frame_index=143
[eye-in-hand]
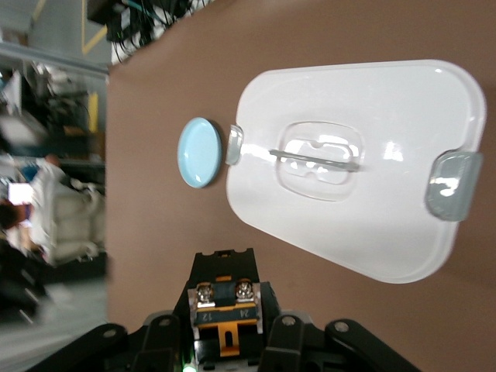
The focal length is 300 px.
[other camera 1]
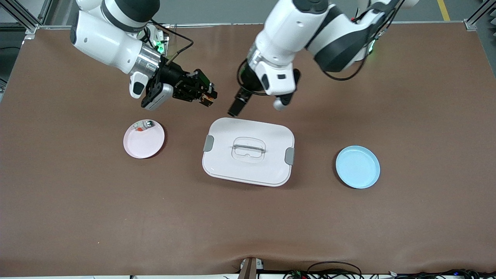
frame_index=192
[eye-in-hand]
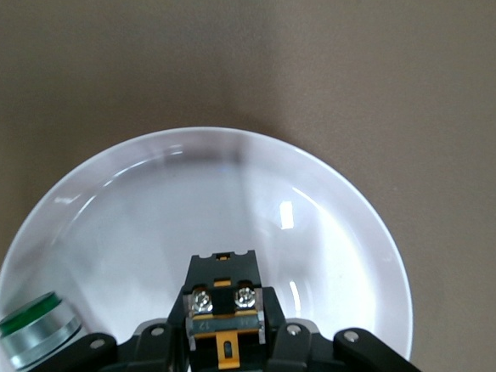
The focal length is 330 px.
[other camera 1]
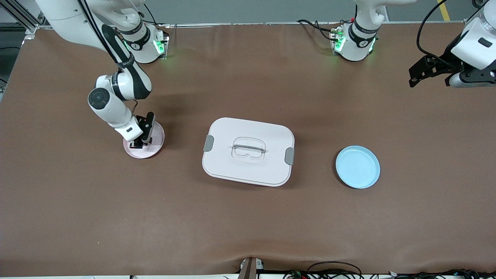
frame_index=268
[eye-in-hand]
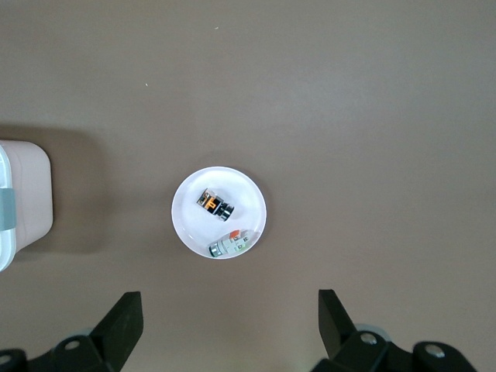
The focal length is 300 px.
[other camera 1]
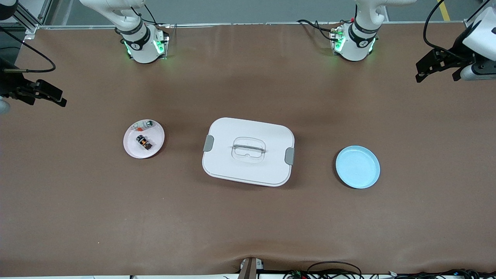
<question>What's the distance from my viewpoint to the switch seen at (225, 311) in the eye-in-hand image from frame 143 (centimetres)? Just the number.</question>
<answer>11.5</answer>
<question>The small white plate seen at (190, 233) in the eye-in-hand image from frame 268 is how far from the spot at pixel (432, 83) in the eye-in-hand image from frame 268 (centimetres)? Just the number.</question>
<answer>54.0</answer>
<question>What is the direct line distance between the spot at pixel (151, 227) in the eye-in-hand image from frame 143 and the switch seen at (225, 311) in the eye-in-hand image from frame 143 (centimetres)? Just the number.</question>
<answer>94.4</answer>
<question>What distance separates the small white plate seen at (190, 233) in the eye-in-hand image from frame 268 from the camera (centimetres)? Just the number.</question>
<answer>59.7</answer>
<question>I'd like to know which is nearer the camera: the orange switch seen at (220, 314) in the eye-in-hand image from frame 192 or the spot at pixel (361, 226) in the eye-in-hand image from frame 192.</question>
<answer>orange switch seen at (220, 314) in the eye-in-hand image from frame 192</answer>
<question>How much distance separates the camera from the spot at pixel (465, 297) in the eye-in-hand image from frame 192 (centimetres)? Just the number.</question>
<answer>16.9</answer>
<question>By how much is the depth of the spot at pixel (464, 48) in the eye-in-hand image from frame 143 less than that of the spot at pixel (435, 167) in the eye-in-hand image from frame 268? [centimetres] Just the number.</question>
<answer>17.9</answer>
